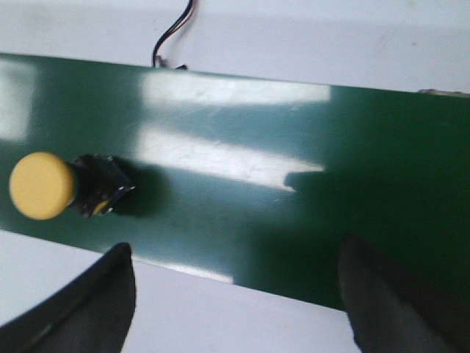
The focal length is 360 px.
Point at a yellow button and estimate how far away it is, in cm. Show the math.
Position in the image: (41, 179)
Edge pixels: (41, 152), (41, 219)
Apparent size = 219 − 152 = 67 px
Actual size ≈ 3.6 cm
Distance from the camera = focal length × actual size / apparent size = 360 × 3.6 / 67 = 19.3 cm
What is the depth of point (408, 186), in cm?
22.9
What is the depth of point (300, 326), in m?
0.31
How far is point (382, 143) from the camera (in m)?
0.23
